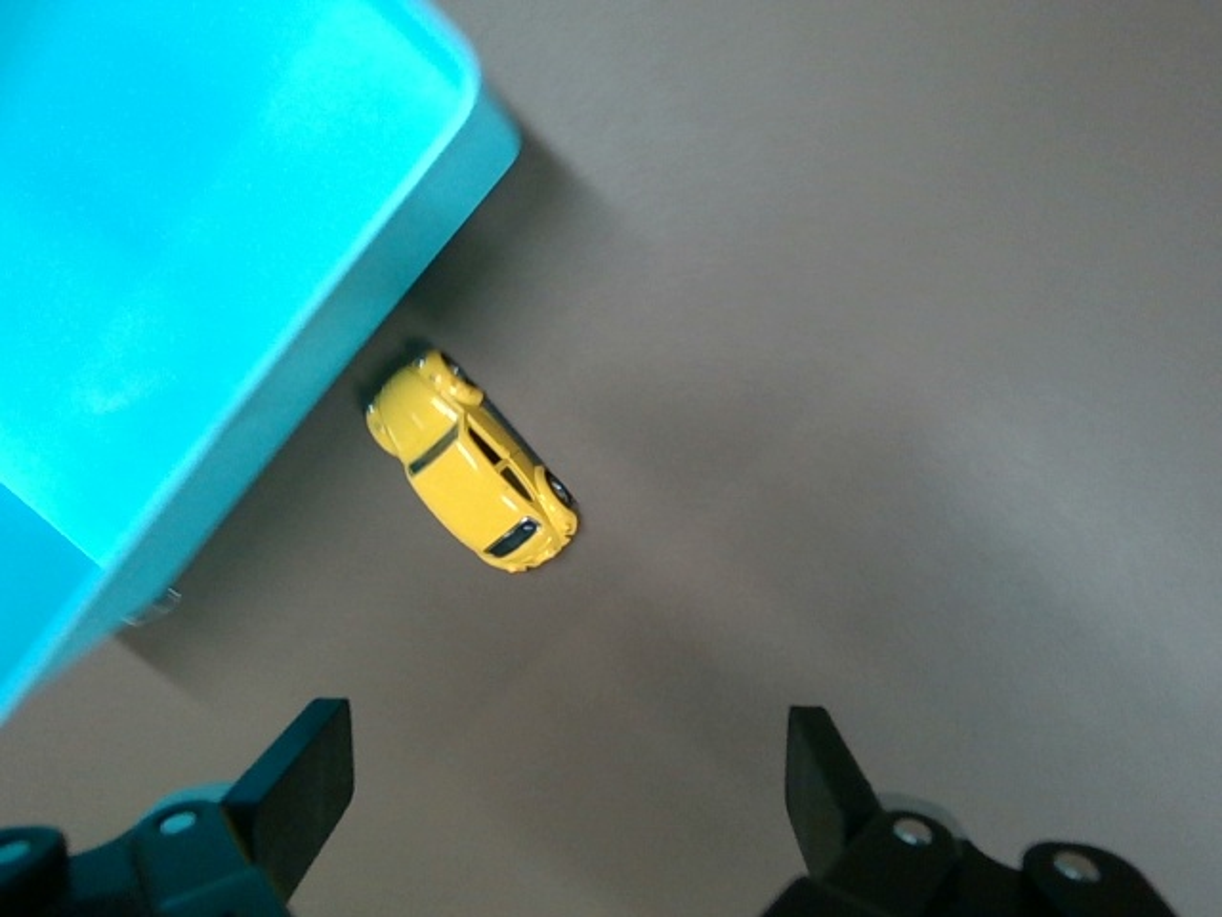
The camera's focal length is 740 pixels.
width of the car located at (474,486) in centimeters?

5.0

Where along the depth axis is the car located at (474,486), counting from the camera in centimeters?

31.1

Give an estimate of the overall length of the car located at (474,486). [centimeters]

10.6

